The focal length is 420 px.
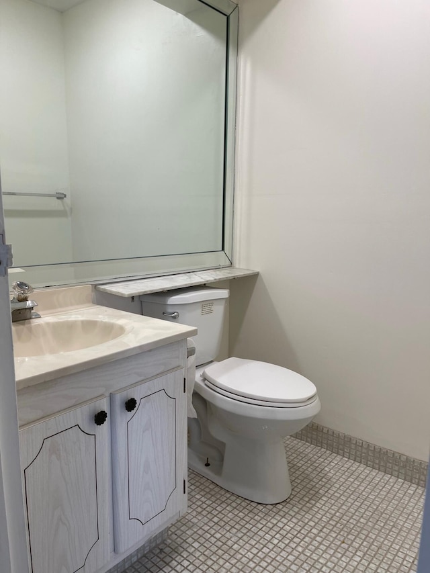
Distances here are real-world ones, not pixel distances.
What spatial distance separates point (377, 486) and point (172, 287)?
122 cm

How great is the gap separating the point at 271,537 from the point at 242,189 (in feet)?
5.15

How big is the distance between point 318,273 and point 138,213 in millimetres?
925

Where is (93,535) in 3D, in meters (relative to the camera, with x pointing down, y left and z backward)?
(0.65, 0.32, -1.10)

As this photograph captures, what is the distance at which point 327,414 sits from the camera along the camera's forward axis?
2041 millimetres

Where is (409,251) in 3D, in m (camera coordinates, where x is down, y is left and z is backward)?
(-0.14, -0.79, -1.70)

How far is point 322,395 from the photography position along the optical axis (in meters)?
2.04

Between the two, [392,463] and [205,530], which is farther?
[392,463]

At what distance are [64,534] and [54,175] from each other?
158 centimetres

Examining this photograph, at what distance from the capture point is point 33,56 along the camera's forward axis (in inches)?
75.9

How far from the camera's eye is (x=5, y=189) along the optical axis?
1.82 m

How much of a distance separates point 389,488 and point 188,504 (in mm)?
857

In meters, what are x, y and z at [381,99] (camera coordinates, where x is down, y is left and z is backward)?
(-0.76, -0.67, -1.70)

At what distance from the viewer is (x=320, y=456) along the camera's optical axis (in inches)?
79.5

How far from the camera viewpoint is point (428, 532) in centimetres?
45

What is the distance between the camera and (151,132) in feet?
6.79

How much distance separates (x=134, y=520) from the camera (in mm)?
1212

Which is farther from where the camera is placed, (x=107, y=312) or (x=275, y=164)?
(x=275, y=164)

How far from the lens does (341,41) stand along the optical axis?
1.77 m

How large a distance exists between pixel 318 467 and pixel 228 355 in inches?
30.1

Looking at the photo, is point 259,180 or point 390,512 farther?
point 259,180
